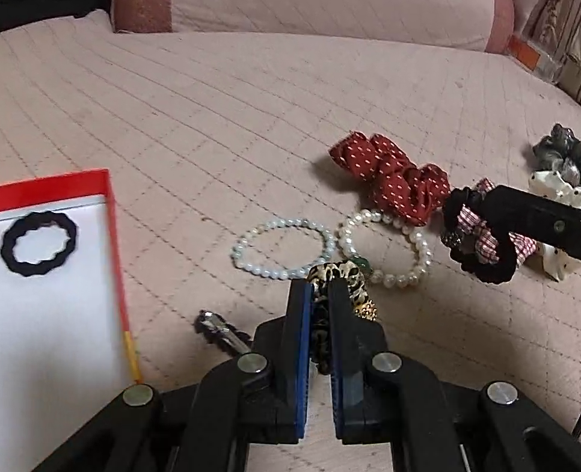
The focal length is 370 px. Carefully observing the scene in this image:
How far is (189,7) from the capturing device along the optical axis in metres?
0.47

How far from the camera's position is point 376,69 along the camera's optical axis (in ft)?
1.50

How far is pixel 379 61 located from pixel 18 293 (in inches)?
20.04

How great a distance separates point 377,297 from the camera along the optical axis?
232 mm

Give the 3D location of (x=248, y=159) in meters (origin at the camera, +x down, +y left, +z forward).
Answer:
(-0.062, 0.035, 0.298)

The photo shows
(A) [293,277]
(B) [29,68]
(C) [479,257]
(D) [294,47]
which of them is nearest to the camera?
(C) [479,257]

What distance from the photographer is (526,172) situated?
35.3cm

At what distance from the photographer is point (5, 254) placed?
7.42 inches

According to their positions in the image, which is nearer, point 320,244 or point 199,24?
point 320,244

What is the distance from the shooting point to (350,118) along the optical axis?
1.193 feet

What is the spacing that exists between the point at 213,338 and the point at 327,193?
14.6cm

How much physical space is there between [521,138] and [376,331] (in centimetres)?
43.8

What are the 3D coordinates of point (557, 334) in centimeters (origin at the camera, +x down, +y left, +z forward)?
(8.1, -19.7, 21.8)

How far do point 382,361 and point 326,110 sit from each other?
0.33m

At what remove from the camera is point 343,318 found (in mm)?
100

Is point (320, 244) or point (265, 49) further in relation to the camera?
point (265, 49)

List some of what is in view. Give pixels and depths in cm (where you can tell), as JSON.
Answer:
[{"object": "red-rimmed white tray", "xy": [109, 250]}, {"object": "leopard-print hair band", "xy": [347, 272]}, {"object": "black hair ring", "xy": [39, 244]}, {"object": "small metal clip", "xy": [221, 331], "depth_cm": 19.4}]

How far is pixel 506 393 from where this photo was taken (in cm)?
6.4
